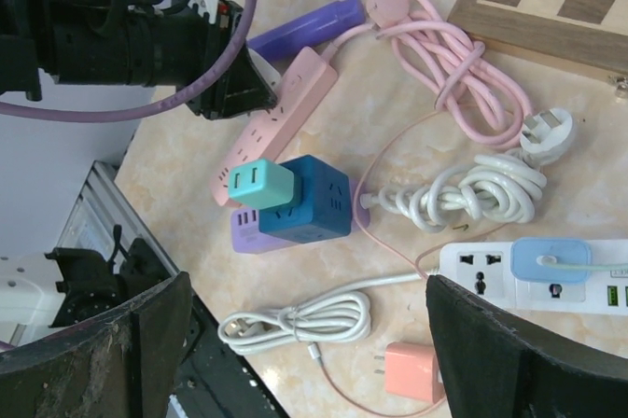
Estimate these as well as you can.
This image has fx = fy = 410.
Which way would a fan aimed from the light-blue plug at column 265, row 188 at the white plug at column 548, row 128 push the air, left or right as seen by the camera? right
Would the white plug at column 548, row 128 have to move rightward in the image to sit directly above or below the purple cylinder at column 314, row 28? no
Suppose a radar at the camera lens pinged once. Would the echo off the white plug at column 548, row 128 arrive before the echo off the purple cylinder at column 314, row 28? yes
